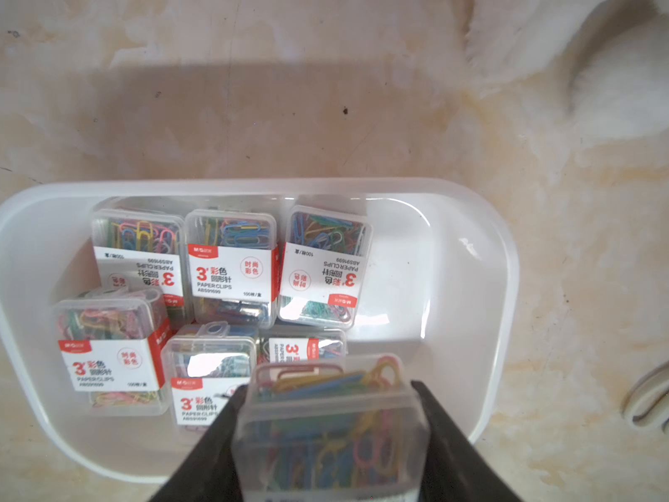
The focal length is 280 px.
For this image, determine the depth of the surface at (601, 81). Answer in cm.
14.9
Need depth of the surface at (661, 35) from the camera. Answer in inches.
5.0
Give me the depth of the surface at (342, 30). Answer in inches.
6.0
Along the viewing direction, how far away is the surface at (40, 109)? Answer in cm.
16.0
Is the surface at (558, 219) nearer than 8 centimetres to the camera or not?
no
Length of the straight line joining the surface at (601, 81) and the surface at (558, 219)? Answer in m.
0.078
